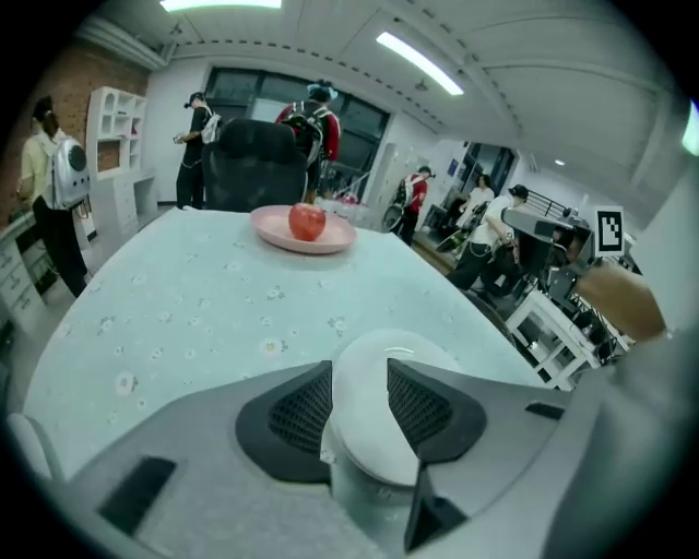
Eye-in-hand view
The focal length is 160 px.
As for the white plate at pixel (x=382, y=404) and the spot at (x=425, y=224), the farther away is the spot at (x=425, y=224).
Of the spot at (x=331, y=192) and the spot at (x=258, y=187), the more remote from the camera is the spot at (x=331, y=192).
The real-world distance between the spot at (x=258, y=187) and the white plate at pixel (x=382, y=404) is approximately 0.90 m.
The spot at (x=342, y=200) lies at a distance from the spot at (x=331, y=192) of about 0.35 m.
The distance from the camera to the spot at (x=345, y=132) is 2.69 m.
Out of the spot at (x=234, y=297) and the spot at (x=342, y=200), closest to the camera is the spot at (x=234, y=297).
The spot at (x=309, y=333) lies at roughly 0.17 m from the camera.
